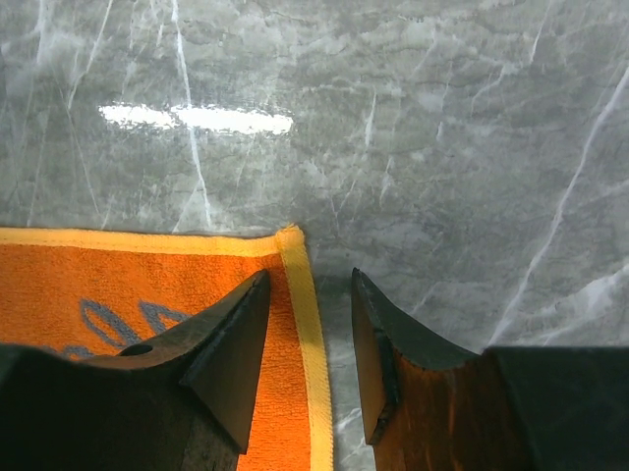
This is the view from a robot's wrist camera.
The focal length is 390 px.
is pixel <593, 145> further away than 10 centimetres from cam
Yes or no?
Yes
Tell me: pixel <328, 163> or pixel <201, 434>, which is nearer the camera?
Pixel <201, 434>
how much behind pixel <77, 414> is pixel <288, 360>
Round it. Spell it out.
Twelve centimetres
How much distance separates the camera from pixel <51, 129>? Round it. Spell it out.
Fifteen centimetres
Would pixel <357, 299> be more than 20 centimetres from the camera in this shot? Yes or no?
No
